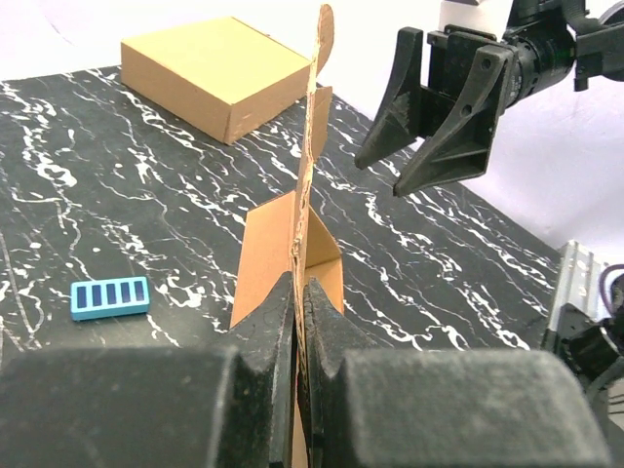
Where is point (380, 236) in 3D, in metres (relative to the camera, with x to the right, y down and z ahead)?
(0.101, 0.000, 0.513)

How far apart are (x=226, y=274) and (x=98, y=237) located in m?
0.127

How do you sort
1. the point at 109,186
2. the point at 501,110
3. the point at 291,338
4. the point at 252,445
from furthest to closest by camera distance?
the point at 109,186 → the point at 501,110 → the point at 291,338 → the point at 252,445

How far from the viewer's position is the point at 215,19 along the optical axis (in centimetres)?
65.8

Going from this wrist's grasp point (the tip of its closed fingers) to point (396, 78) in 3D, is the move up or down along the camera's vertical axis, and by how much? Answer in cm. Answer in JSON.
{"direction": "up", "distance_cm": 15.7}

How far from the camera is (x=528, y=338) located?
1.565 feet

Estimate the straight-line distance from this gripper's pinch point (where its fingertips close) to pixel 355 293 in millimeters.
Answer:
289

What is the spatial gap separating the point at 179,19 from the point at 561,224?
762 millimetres

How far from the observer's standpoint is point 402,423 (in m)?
0.029

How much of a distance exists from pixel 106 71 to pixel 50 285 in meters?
0.376

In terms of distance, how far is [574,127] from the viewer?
0.610m

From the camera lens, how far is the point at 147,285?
349mm

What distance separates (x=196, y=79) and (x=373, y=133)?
0.283 m

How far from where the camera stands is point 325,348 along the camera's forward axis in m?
0.078

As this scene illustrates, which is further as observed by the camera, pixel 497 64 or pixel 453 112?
pixel 453 112

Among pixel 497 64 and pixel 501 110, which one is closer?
pixel 497 64

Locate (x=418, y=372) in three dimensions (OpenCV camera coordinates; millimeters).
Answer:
(10, 11, 32)

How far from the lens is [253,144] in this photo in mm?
555

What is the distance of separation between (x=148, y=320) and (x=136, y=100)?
0.347 m

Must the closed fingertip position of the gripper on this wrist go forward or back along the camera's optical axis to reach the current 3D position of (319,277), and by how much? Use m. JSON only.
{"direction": "forward", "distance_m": 0.207}

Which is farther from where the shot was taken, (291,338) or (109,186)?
(109,186)

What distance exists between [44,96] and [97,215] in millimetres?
217

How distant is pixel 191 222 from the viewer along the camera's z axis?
1.365 ft

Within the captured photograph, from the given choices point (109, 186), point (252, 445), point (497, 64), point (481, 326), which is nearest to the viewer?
point (252, 445)

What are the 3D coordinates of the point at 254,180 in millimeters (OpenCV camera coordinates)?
(-65, -73, 501)

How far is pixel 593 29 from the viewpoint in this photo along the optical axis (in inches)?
11.68

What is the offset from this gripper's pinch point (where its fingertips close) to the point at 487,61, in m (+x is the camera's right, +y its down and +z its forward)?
(0.130, -0.141, 0.115)
